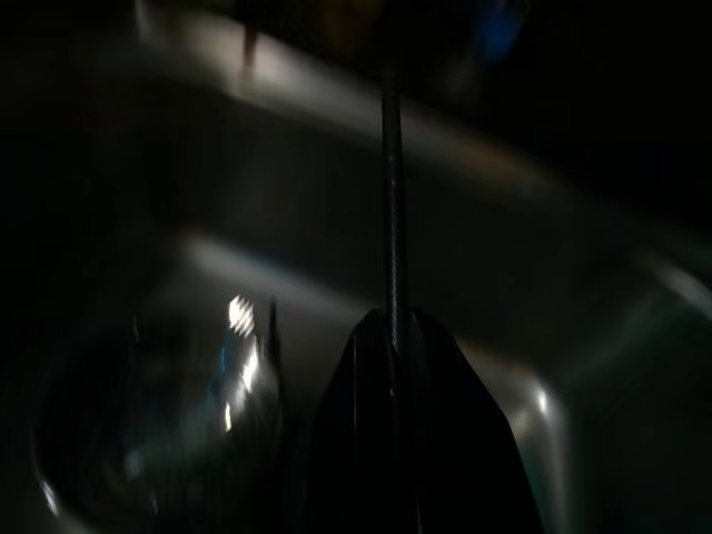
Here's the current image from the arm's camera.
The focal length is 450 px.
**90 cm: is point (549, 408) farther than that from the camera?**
no

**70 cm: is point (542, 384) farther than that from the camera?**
no

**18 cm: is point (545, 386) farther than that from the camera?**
yes

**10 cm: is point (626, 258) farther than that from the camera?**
yes

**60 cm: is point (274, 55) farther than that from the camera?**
no

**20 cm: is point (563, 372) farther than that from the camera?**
yes

